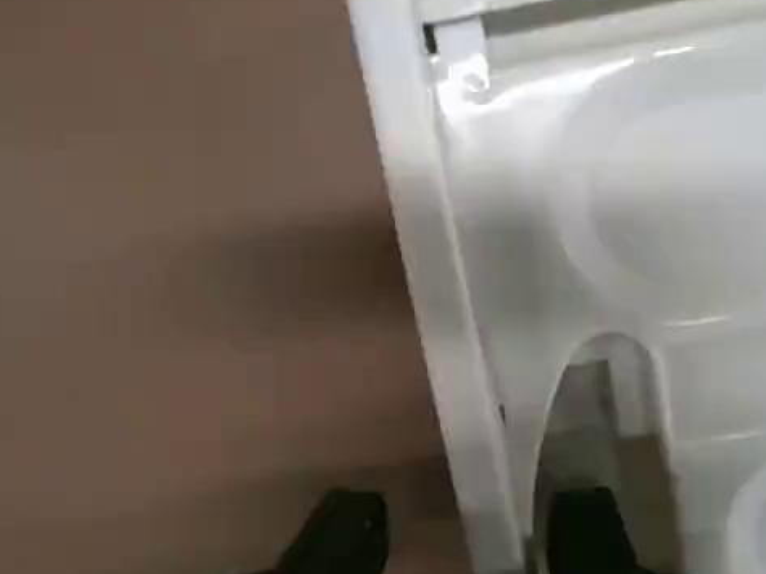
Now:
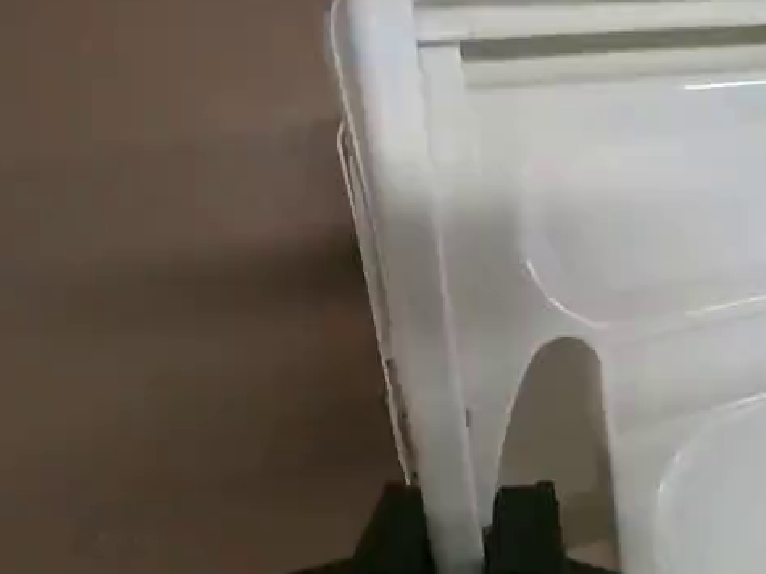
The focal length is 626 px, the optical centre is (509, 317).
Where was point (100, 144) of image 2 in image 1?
[12, 64]
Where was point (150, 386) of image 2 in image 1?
[111, 446]
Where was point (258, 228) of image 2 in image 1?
[259, 196]
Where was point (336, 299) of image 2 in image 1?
[386, 313]
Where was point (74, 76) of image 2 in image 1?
out of view
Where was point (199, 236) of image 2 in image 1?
[169, 211]
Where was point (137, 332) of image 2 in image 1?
[88, 365]
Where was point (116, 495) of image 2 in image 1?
out of view
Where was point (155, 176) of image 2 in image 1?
[98, 115]
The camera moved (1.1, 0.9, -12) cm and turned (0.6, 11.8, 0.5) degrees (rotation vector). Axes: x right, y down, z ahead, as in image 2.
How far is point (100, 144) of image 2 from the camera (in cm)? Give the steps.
In image 1: (12, 64)
Lens distortion: small
Without the rotation = (12, 64) rotated by (-0.6, -11.8, -0.5) degrees = (-243, 22)
Shift in x = -243 - 100 = -343 px
Pixels from centre = -243 - 509 = -752 px
Depth = (focal length * move right - pixels from centre * move ahead) / shift = (626 * 1.1 - (-752) * (-12)) / (-343) = (688.6 - 9024) / (-343) = -8335.4 / (-343) = 24.3 cm
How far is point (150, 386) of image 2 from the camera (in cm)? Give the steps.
In image 1: (111, 446)
Lens distortion: small
Without the rotation = (111, 446) rotated by (-0.6, -11.8, -0.5) degrees = (-101, 481)
Shift in x = -101 - 150 = -251 px
Pixels from centre = -101 - 509 = -610 px
Depth = (focal length * move right - pixels from centre * move ahead) / shift = (626 * 1.1 - (-610) * (-12)) / (-251) = (688.6 - 7320) / (-251) = -6631.4 / (-251) = 26.4 cm
